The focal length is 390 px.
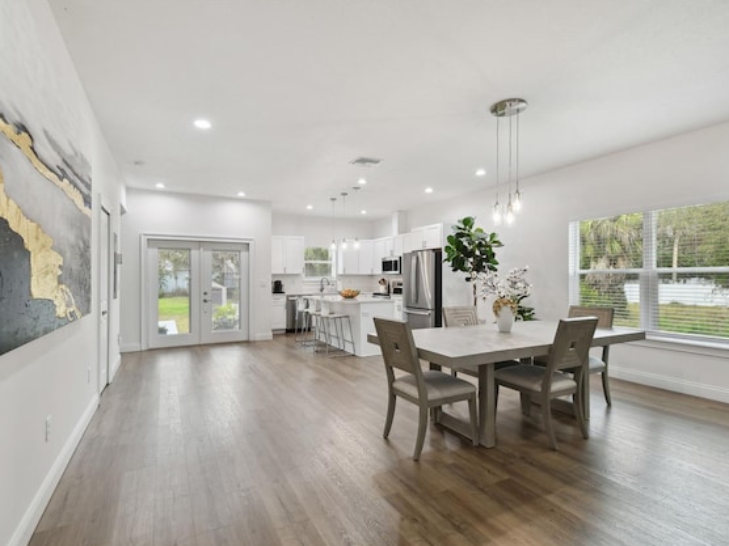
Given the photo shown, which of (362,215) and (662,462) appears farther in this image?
(362,215)

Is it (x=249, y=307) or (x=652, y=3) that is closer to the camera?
(x=652, y=3)

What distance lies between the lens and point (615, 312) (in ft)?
16.0

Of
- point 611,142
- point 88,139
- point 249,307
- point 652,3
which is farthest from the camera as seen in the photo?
point 249,307

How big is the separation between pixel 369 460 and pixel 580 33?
306cm

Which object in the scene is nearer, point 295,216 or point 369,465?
point 369,465

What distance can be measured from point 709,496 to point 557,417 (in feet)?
4.33

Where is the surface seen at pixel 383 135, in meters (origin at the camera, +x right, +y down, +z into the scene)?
(0.20, -1.44, 4.11)

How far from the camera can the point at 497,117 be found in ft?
12.0

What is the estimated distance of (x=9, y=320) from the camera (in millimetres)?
1522

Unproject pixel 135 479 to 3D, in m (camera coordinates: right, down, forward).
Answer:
(-1.43, 1.29, 2.42)

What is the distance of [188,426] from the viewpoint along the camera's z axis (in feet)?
10.8

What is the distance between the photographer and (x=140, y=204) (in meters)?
6.55

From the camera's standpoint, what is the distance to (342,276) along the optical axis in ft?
32.0

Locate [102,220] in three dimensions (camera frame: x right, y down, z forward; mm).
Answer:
(-2834, -569, 4193)

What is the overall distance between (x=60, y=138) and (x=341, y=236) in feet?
25.1

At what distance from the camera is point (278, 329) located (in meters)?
8.67

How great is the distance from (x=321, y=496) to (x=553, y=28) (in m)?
3.09

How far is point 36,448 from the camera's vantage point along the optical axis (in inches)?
79.3

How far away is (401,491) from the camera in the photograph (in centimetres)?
230

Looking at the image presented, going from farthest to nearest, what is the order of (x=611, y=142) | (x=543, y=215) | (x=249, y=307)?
(x=249, y=307) → (x=543, y=215) → (x=611, y=142)

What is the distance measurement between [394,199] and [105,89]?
5100mm

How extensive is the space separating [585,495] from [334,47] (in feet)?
10.3
